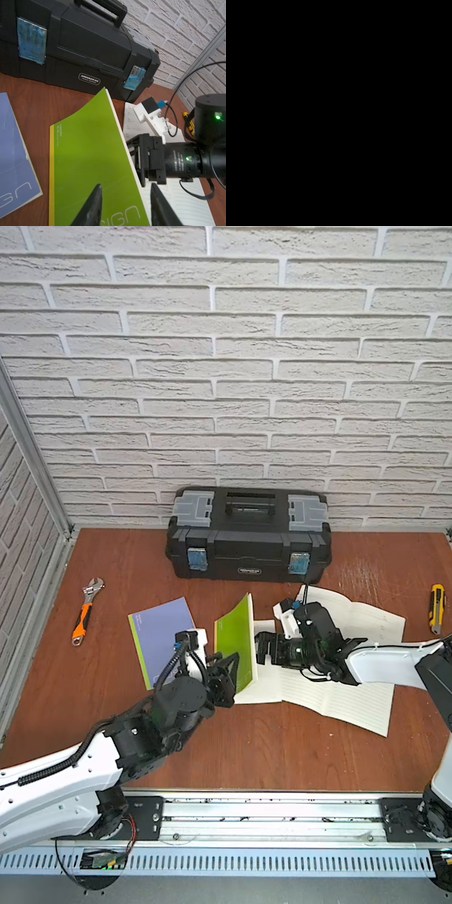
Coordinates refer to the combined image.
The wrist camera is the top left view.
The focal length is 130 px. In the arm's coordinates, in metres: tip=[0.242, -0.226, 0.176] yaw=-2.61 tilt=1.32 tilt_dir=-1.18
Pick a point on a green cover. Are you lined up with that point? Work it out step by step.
Green cover: pixel (89, 146)
Where the gripper would land, going straight down: (75, 225)
Gap right in the picture ≈ -0.021 m (as if seen from straight overhead; perspective puts the point's pixel right of the landing spot)
Gap up in the picture ≈ 0.074 m
Picture right, in the arm's axes = (cos(yaw), sin(yaw)) = (cos(-2.61), sin(-2.61)) = (-0.862, -0.507)
Picture up, in the arm's axes = (-sin(yaw), cos(yaw)) = (0.507, -0.862)
Move = gap right * picture right + gap up * picture up = -0.021 * (-0.862, -0.507) + 0.074 * (0.507, -0.862) = (0.056, -0.053) m
Goal = tip + move = (0.242, -0.226) + (0.056, -0.053) = (0.298, -0.279) m
Length of the move = sqrt(0.056^2 + (-0.053)^2) = 0.077 m
Lined up (within 0.02 m)? 0.077 >= 0.02, so no
